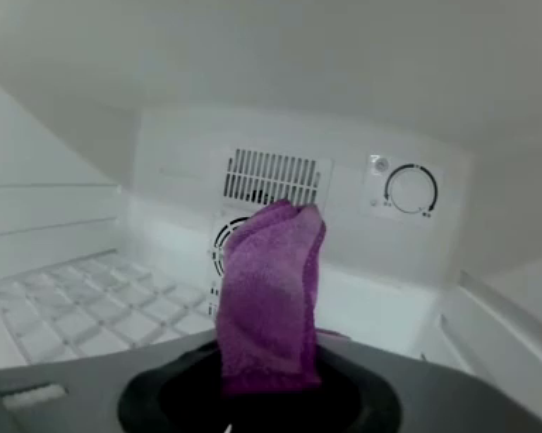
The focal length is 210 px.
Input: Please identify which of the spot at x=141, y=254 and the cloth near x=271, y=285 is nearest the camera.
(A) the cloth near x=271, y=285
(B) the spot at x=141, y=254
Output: A
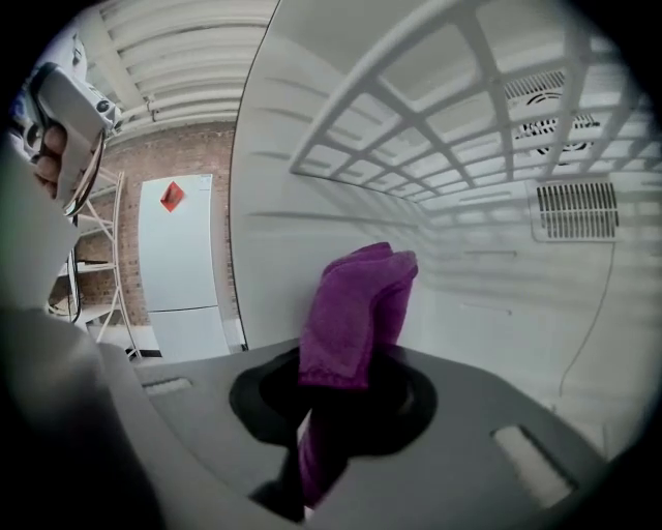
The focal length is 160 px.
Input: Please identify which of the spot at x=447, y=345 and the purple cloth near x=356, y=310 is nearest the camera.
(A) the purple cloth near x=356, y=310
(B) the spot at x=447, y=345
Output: A
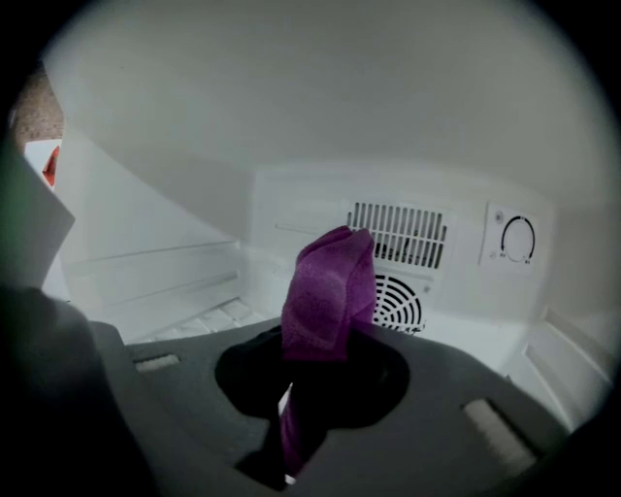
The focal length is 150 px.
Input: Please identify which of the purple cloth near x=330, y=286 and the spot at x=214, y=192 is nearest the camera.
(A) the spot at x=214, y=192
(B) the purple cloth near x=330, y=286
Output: B
